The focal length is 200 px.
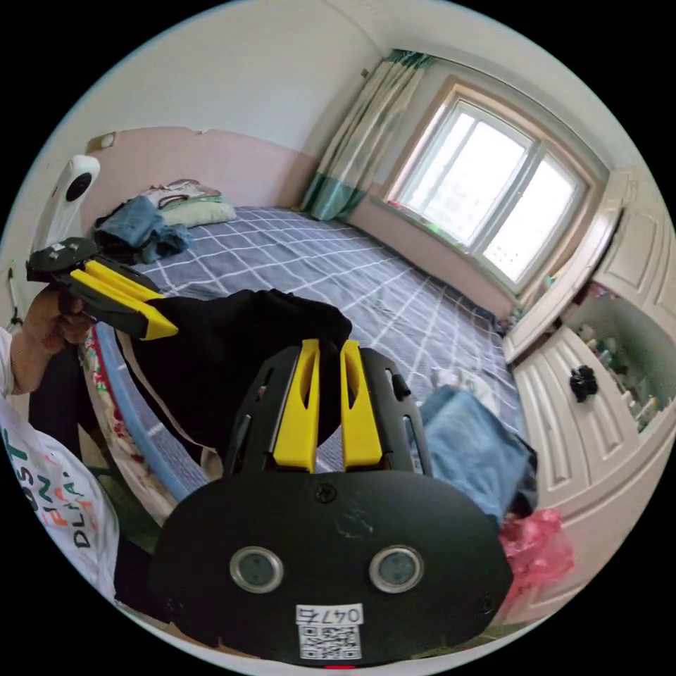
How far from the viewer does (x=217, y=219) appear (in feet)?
2.987

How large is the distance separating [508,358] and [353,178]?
2.074 metres

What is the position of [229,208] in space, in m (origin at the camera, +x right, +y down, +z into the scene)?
(-0.683, -0.838, 0.942)

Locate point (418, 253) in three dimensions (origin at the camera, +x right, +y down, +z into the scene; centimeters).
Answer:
(75.6, -87.6, 169.9)

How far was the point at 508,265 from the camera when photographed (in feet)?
4.595

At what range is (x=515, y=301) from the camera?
1.397 metres

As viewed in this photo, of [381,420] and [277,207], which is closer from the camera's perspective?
[381,420]

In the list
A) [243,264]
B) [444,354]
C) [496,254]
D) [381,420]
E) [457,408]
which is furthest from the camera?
[496,254]

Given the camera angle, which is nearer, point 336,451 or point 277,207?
point 336,451

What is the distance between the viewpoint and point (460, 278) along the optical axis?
1606 mm

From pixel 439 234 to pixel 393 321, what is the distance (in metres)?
1.258

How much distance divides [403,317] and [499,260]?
1434 mm

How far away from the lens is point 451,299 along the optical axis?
165.5 cm

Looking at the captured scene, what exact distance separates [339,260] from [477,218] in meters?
1.529

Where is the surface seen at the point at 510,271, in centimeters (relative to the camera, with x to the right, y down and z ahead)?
(165.6, -70.4, 141.0)

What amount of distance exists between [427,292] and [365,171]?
136.9cm

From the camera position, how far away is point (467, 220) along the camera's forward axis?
147.7 centimetres

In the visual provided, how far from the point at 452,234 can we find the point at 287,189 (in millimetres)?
1694

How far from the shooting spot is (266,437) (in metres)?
0.064

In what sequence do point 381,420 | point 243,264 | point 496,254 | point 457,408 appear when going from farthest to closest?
point 496,254
point 243,264
point 457,408
point 381,420

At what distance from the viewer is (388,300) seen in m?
1.088

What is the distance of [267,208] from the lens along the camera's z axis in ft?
4.855

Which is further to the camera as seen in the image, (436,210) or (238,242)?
(436,210)
